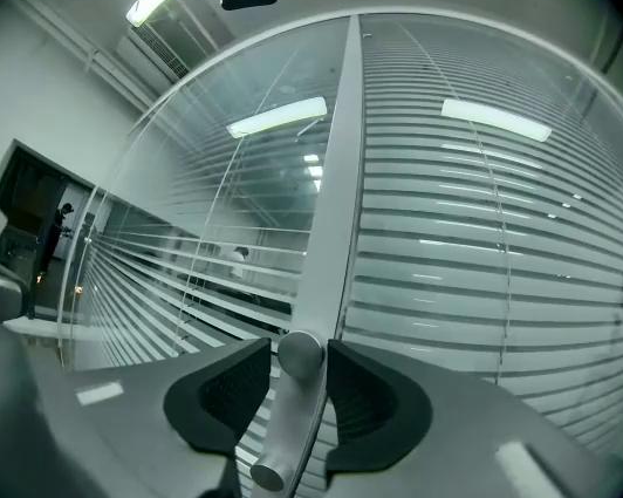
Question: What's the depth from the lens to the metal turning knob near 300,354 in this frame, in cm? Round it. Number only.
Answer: 10

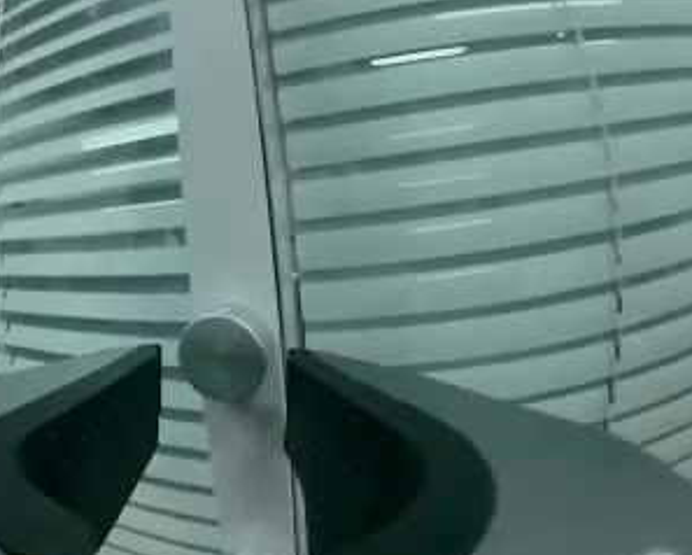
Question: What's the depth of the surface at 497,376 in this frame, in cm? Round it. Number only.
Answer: 17

